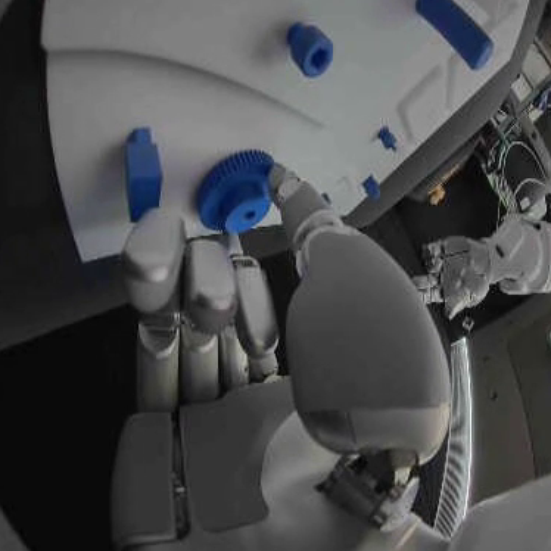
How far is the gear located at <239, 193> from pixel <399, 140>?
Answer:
~212 millimeters.
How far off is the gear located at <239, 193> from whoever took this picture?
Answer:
~115 millimeters.
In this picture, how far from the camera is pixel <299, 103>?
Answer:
~84 millimeters.
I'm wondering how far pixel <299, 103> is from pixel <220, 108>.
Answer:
~39 millimeters.
